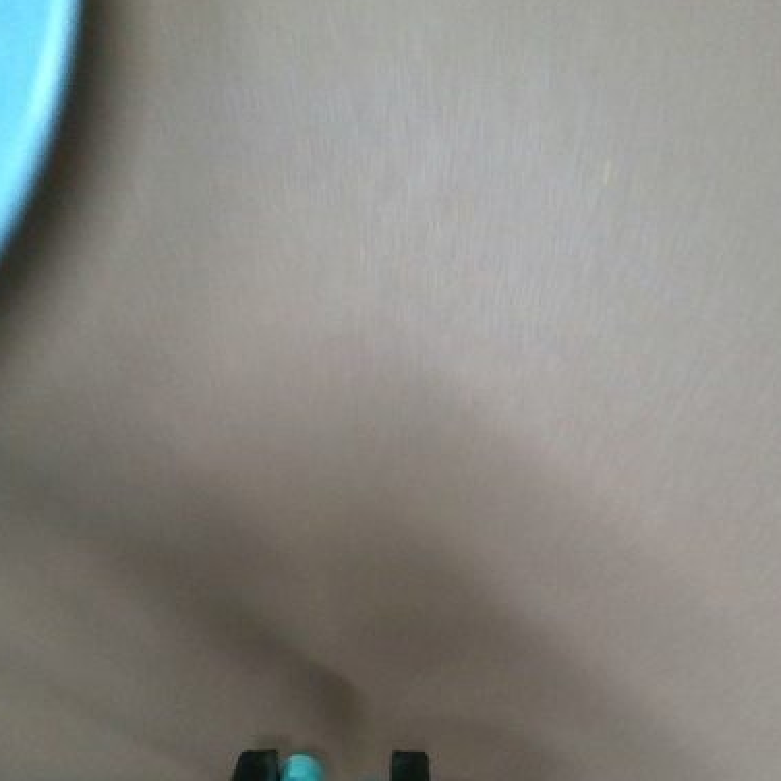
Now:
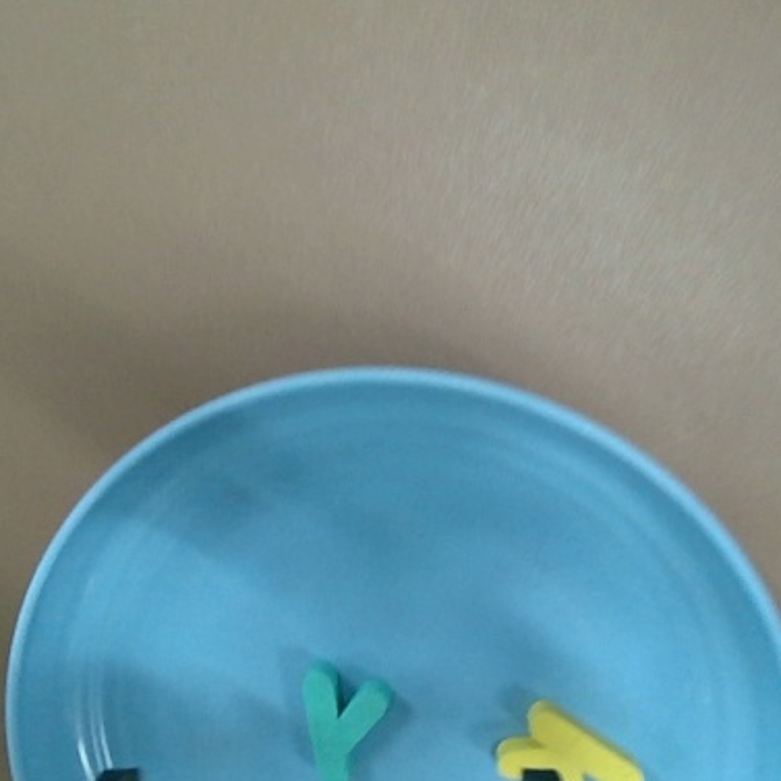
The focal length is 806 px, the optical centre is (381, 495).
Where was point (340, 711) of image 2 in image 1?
out of view
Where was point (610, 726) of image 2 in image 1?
out of view
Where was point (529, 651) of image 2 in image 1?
out of view
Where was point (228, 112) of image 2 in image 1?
out of view
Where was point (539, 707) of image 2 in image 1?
out of view
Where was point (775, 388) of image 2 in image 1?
out of view
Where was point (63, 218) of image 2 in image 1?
out of view
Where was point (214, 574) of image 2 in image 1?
out of view
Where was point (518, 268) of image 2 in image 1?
out of view
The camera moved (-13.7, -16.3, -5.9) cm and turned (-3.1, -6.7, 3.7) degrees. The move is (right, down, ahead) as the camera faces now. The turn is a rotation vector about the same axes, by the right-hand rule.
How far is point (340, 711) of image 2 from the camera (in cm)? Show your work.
Match in image 1: out of view, so can't triangulate
Estimated depth: about 21.8 cm
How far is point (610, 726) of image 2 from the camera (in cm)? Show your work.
Match in image 1: out of view, so can't triangulate
Estimated depth: about 20.8 cm
